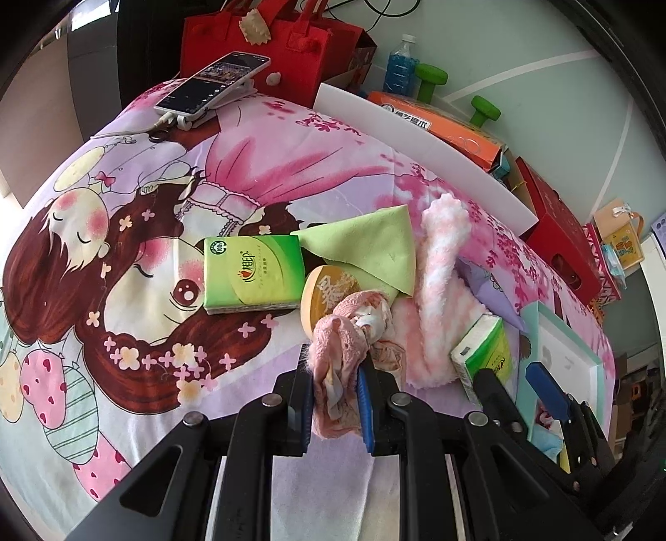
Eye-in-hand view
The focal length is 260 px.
Q1. So how far away from us is the surface at (260, 414) in this picture?
A: 3.3 cm
B: 6.9 cm
C: 1.6 cm
A1. B

Q2. Please report the distance between the lens and the surface at (510, 347).
A: 42.6 cm
B: 22.1 cm
A2. B

Q3. The surface at (357, 493) vs the surface at (486, 274): is the first one farther from the camera?
A: No
B: Yes
A3. A

Q4. Estimate the distance that separates the surface at (357, 493) and the surface at (510, 347).
A: 3.4 cm
B: 6.2 cm
C: 21.2 cm
D: 11.5 cm
A4. C

